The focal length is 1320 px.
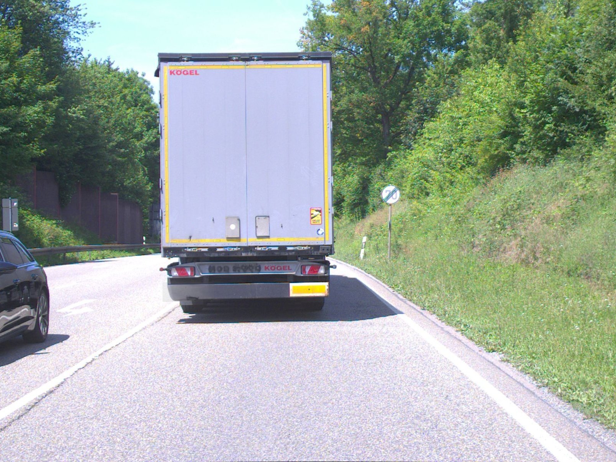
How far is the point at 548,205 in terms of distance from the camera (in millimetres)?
29677

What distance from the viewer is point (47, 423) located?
31.6ft

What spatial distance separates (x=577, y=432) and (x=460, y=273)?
22.0m

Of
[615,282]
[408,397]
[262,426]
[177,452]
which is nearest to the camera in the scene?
[177,452]

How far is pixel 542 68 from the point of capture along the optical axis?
3386 cm

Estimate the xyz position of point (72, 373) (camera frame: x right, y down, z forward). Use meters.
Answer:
(-2.31, 1.38, 12.94)

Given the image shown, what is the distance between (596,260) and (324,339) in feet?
27.2

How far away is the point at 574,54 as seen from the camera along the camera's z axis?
31.0 metres

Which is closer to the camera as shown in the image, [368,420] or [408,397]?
[368,420]

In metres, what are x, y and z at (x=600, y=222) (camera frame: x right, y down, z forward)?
(5.69, -0.17, 25.60)

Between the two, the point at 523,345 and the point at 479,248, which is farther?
the point at 479,248

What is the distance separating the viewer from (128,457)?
27.1ft

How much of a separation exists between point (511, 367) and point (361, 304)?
10.5 meters

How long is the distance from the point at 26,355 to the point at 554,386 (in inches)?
249

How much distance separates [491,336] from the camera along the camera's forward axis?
52.2ft

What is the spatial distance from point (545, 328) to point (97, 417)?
314 inches

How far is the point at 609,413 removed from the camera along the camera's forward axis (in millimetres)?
9552

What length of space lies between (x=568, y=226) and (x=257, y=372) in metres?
13.9

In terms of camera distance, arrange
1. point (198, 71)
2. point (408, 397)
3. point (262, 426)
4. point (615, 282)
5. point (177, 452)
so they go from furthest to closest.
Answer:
1. point (615, 282)
2. point (198, 71)
3. point (408, 397)
4. point (262, 426)
5. point (177, 452)

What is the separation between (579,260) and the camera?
2384 centimetres

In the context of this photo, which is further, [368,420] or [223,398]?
[223,398]

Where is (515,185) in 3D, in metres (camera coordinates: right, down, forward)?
(5.55, -1.21, 35.20)

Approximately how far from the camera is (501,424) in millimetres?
9587
